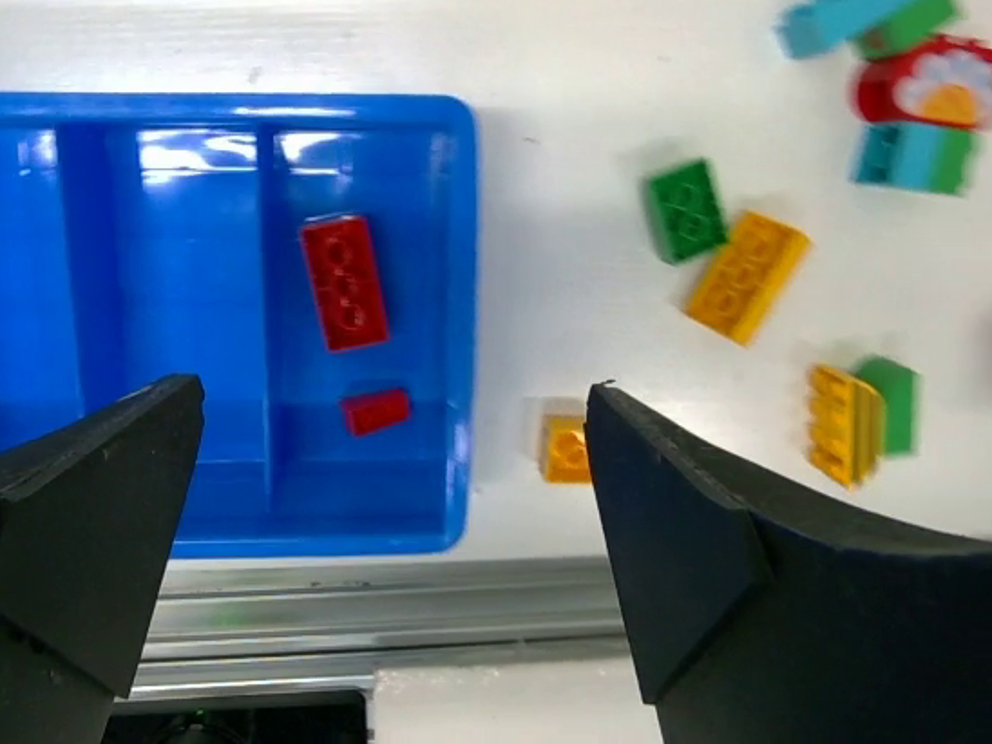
Drawing a vertical line through the red lego at [944, 84], how many of the red plastic brick at [339, 250] and the red lego at [944, 84] lie strictly to its left in the picture: none or one?
Answer: one
Sorting the image centre and the red plastic brick at [339, 250] by x descending, which comes first, the centre or the object?
Answer: the centre
Measuring sideways from the red lego at [944, 84], which edge of the frame, right or left, could a ruler reach in the shortest distance?
Answer: right
